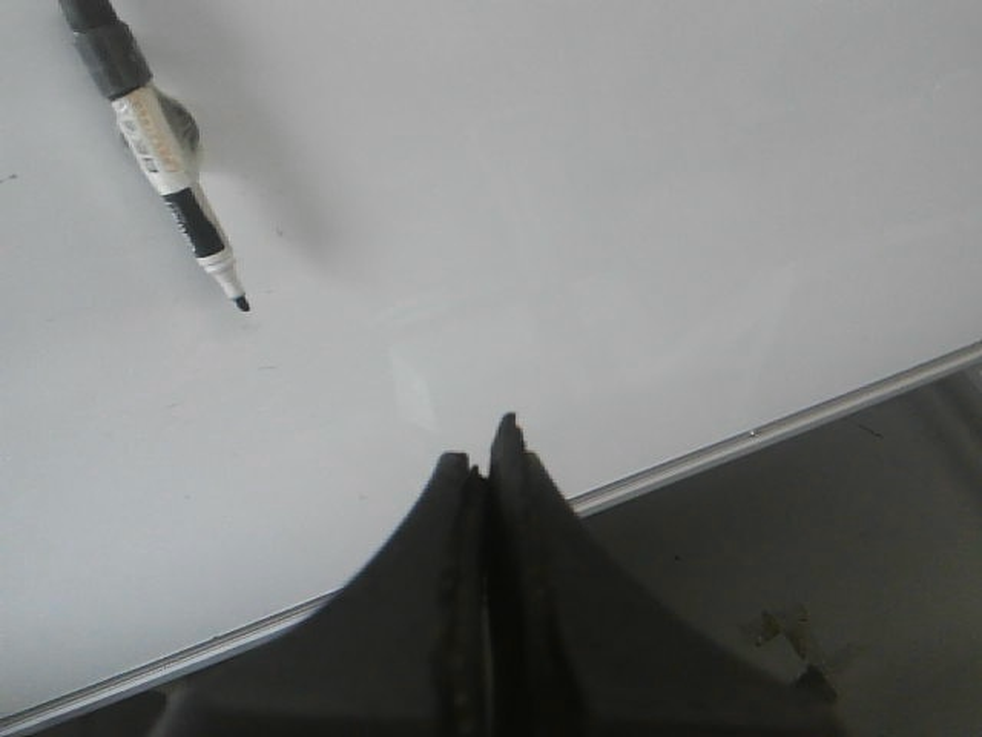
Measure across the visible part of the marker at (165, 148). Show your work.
Physical size ~ 2.9 cm
Endpoints: (139, 164), (198, 129)
Size in pixels = sqrt((198 - 139)**2 + (164 - 129)**2) = 69 px
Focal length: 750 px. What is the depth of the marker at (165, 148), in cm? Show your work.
Depth = focal length * physical size / size in pixels = 750 * 2.9 / 69 = 31.5 cm
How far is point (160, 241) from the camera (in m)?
0.328
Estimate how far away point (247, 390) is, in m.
0.370
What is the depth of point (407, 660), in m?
0.063
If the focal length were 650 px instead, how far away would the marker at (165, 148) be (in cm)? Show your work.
Depth = focal length * physical size / size in pixels = 650 * 2.9 / 69 = 27.3 cm
